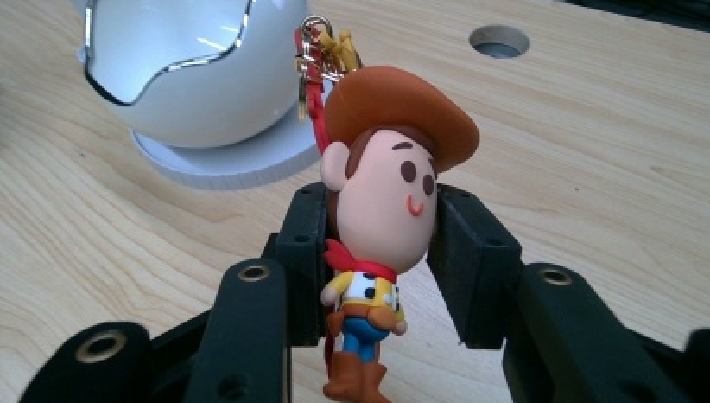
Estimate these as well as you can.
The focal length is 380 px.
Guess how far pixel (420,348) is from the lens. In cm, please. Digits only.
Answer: 18.0
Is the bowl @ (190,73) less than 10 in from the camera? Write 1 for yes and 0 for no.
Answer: 1
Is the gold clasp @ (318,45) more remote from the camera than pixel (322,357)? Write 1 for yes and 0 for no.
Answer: 0
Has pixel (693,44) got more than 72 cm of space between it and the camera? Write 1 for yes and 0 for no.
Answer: 0
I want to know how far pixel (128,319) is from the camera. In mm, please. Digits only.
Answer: 196
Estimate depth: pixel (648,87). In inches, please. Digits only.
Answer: 10.8
